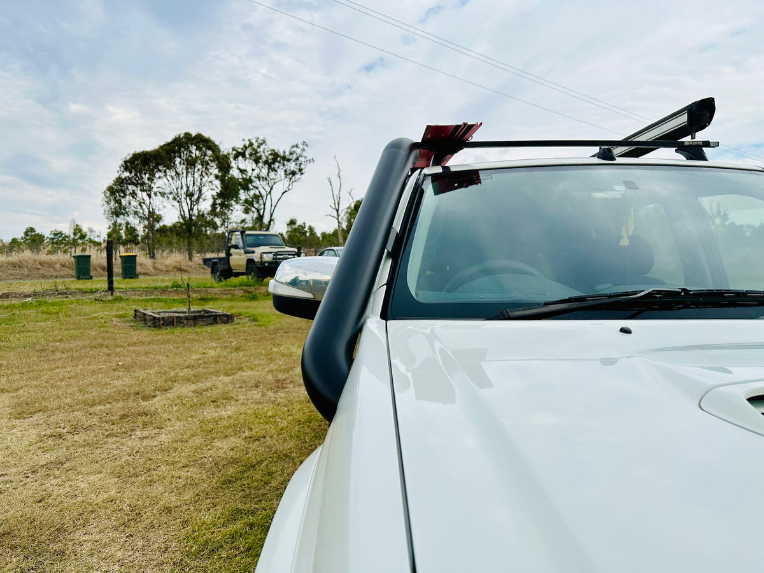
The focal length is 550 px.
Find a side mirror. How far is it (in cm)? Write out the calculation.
Position in the image: (302, 285)
Endpoints: (277, 310), (328, 256)
Size in pixels = sqrt((328 - 277)^2 + (310 - 256)^2) = 74 px
True size: about 28.7 cm
Distance from the camera = focal length * true size / size in pixels = 550 * 28.7 / 74 = 213.3 cm
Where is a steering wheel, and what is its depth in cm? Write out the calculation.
Position in the image: (489, 272)
Endpoints: (445, 283), (538, 268)
Size in pixels = sqrt((538 - 445)^2 + (283 - 268)^2) = 94 px
True size: about 33.2 cm
Distance from the camera = focal length * true size / size in pixels = 550 * 33.2 / 94 = 194.3 cm
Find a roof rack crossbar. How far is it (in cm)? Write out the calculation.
Position in the image: (575, 144)
Endpoints: (419, 144), (717, 144)
Size in pixels = 717 - 419 = 298 px
True size: about 119.8 cm
Distance from the camera = focal length * true size / size in pixels = 550 * 119.8 / 298 = 221.1 cm
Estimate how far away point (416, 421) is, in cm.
119.1
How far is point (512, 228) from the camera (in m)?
2.021
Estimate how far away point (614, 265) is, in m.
1.925
